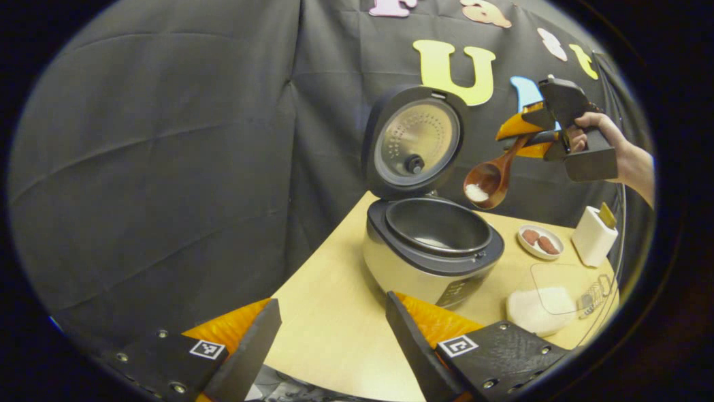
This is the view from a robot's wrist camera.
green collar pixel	No green collar visible.
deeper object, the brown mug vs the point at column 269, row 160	Not in view.
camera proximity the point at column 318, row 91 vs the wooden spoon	The wooden spoon.
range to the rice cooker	31.4 cm.
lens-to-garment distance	Not in frame.
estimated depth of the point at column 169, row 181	43.9 cm.
